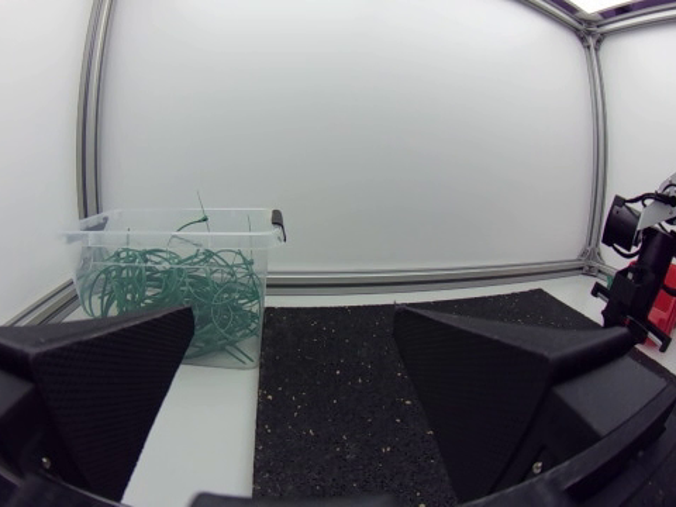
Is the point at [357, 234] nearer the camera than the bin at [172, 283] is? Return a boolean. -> false
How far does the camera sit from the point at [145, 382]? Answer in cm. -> 6.8 centimeters
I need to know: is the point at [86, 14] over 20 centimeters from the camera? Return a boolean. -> true
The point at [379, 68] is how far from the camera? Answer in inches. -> 22.1 inches
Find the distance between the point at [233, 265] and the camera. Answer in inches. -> 12.3 inches
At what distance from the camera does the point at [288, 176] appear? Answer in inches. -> 23.3 inches
